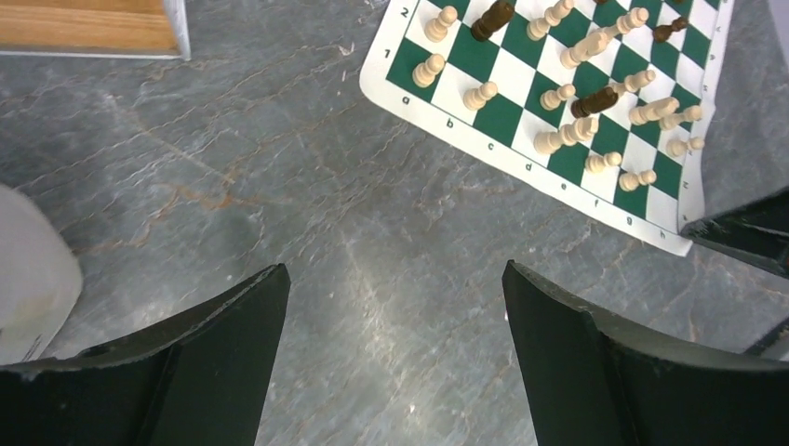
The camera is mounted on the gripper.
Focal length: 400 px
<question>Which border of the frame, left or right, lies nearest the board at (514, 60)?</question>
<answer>right</answer>
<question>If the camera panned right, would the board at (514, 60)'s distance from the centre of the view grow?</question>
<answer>no</answer>
